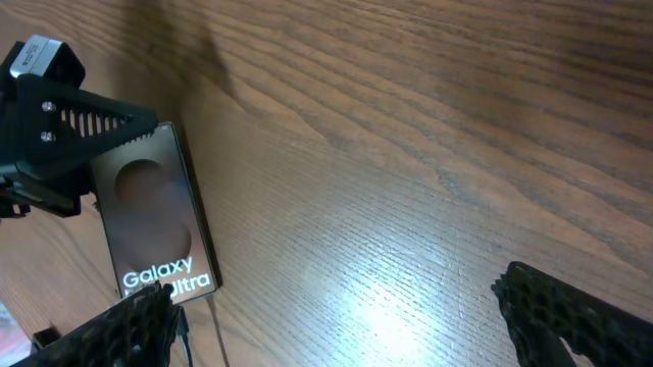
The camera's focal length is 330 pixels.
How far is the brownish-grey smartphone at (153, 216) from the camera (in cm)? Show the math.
Actual span ≈ 8.1 cm
Edges: (105, 229), (198, 206)
Span in the image = √((198 − 105)² + (229 − 206)²) = 96 px
Depth = focal length × actual span ÷ span in the image = 330 × 8.1 ÷ 96 = 27.8 cm
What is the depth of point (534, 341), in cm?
7.1
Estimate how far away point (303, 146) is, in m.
0.249
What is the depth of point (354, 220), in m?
0.231
